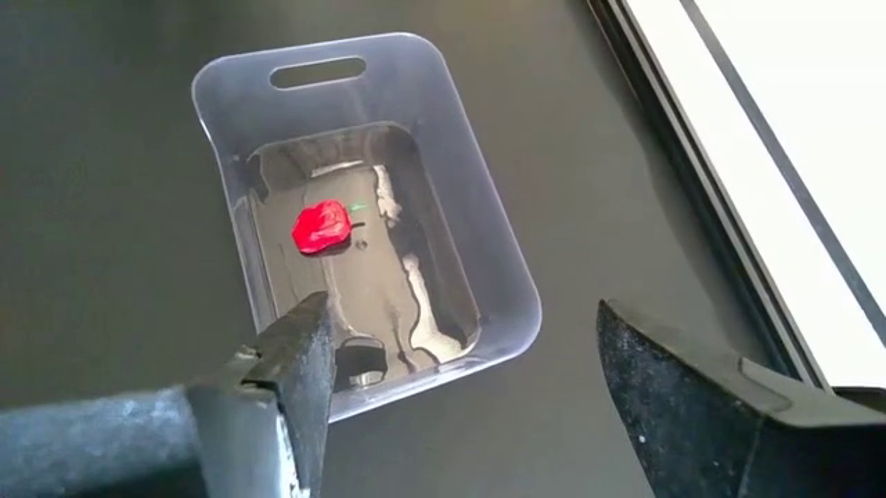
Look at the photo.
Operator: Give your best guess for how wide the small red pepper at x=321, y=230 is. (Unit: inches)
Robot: Maybe 1.1 in.
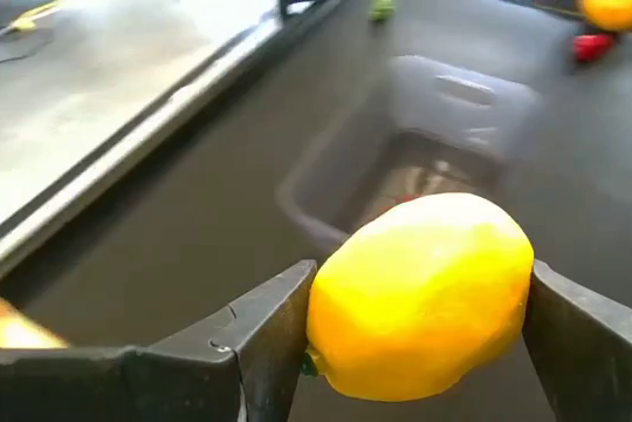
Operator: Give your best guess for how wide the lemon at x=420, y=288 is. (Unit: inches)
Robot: Maybe 1.7 in.
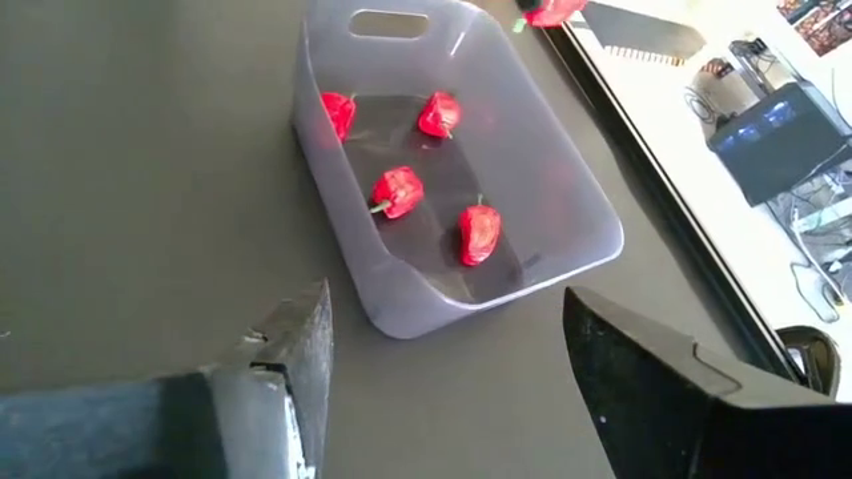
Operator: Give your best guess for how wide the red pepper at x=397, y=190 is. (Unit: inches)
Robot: Maybe 1.1 in.
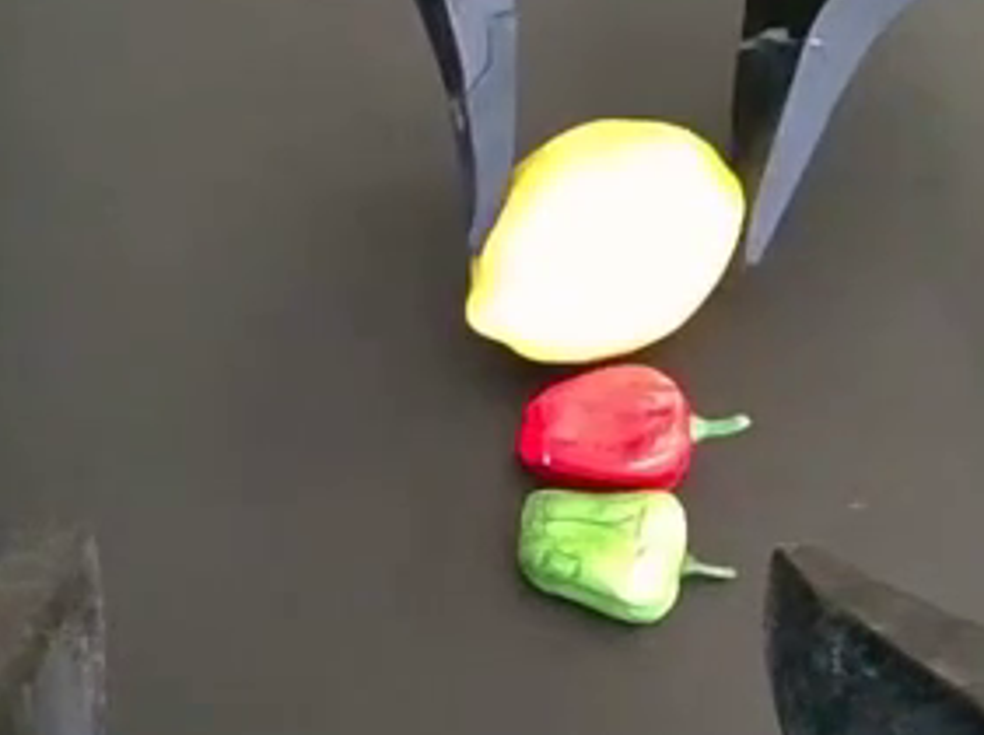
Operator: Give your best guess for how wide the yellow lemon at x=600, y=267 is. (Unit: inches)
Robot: Maybe 2.0 in.
